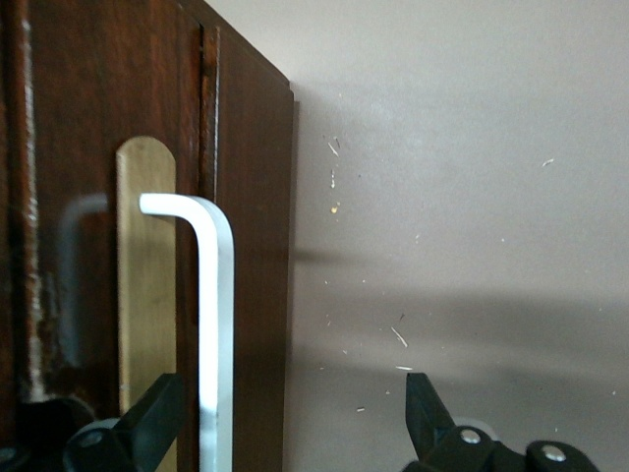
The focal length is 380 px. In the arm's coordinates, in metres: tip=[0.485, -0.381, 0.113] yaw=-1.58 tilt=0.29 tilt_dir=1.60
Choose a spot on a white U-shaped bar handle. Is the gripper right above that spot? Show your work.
White U-shaped bar handle: pixel (210, 225)
Where the gripper would land: (349, 309)
Gap right in the image: about -0.017 m
Gap up in the image: about 0.071 m
Image right, in the arm's axes = (cos(yaw), sin(yaw)) = (cos(-1.58), sin(-1.58)) = (-0.009, -1.000)
Image up, in the arm's axes = (-sin(yaw), cos(yaw)) = (1.000, -0.009)
Move = gap right * image right + gap up * image up = -0.017 * (-0.009, -1.000) + 0.071 * (1.000, -0.009) = (0.071, 0.016) m
Target = tip + move = (0.485, -0.381) + (0.071, 0.016) = (0.556, -0.365) m
Length of the move = sqrt(0.071^2 + 0.016^2) = 0.073 m
Lined up (within 0.02 m)? 0.073 >= 0.02, so no
